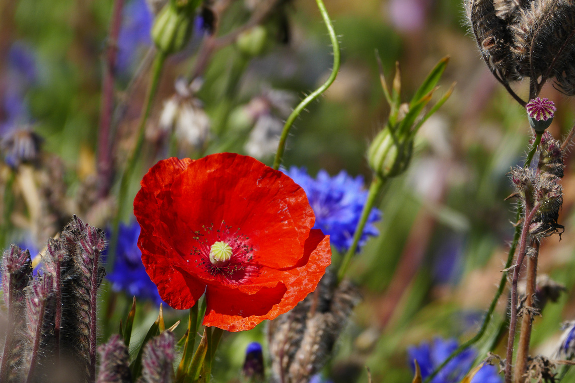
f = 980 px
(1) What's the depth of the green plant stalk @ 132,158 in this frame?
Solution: about 36.0 centimetres
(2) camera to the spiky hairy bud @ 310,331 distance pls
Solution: about 30.6 centimetres
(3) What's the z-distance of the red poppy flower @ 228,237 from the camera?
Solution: about 29.2 centimetres
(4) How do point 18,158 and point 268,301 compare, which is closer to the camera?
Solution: point 268,301
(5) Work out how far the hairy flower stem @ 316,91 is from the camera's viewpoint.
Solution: about 29.3 centimetres
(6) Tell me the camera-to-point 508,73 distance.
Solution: about 27.3 centimetres
